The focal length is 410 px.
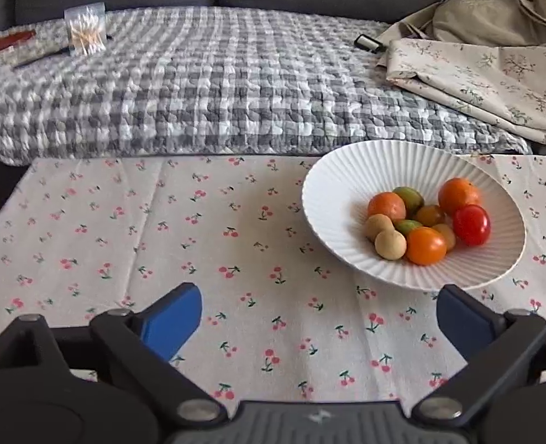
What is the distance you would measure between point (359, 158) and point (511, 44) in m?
0.469

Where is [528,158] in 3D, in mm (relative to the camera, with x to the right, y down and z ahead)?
(328, -78, 453)

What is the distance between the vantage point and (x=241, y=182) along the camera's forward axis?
44.4 centimetres

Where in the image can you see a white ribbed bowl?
(342,179)

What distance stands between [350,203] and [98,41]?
0.510 metres

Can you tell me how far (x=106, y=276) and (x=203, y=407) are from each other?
0.310m

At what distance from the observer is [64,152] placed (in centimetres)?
47.3

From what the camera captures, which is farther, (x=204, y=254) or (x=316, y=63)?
(x=316, y=63)

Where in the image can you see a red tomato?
(472, 224)

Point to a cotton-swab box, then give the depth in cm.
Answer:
[85,29], 57.2 cm

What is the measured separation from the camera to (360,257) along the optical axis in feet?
1.049

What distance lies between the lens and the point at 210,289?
1.112 ft

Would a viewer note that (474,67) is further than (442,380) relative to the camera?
Yes

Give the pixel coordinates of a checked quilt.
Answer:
(214, 96)

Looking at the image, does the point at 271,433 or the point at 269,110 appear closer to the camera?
the point at 271,433

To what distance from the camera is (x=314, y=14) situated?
834 millimetres

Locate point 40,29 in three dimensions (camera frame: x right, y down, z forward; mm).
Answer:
(-578, -444, 801)

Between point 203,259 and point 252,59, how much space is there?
12.61 inches

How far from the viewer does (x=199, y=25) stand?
0.725 metres

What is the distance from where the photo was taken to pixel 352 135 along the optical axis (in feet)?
1.563

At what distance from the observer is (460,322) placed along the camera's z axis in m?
0.115

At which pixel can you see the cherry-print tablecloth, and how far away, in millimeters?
(158, 218), 401 millimeters
